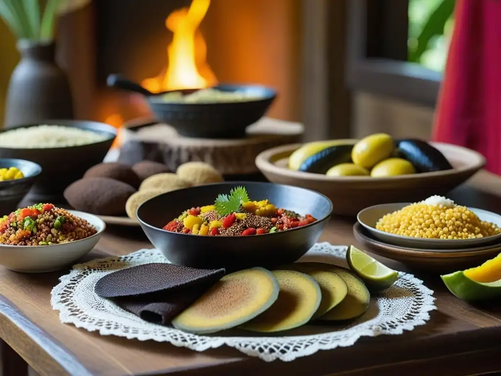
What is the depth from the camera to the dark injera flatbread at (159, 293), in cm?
92.3
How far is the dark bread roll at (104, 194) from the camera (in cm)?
134.7
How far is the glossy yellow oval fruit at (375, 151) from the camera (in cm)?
143.2
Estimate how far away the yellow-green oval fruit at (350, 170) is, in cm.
138.4
